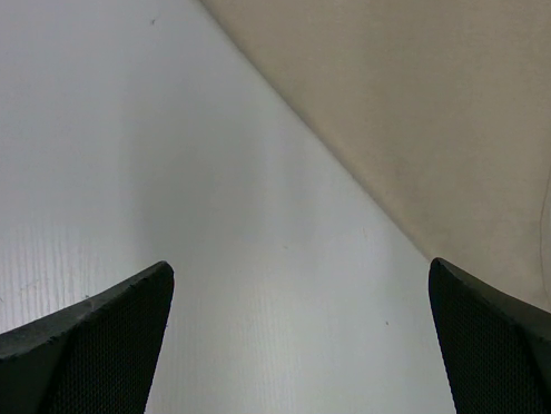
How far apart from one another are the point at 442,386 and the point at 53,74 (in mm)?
475

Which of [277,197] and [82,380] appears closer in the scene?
[82,380]

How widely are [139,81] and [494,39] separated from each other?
1.358 feet

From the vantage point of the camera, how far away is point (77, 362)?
9.0 centimetres

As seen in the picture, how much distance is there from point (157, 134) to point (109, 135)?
38 mm

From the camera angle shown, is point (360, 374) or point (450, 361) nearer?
point (450, 361)

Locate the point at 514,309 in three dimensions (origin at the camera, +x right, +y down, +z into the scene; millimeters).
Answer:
(55, 23, 96)

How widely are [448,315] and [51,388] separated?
102 mm

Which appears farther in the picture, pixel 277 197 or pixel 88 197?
pixel 277 197

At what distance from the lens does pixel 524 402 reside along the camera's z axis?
0.081 metres

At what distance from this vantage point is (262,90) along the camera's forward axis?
410 mm

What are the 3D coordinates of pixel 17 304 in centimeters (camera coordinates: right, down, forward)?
(-19.5, 7.4, 33.8)

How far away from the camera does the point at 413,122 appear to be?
0.462m

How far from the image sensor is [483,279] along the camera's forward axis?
1.586 feet

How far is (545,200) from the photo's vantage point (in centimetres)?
52.2

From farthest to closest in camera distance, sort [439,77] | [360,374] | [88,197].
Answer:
[439,77], [360,374], [88,197]

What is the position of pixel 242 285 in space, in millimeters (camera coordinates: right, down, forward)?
(-30, 70, 393)

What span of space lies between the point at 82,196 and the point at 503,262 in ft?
1.474

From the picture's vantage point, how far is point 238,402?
0.385m

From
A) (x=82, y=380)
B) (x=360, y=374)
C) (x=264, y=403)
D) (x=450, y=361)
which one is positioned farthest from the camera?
(x=360, y=374)

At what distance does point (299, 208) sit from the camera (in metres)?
0.416

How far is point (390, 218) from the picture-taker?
17.58 inches

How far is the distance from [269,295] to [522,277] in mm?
318
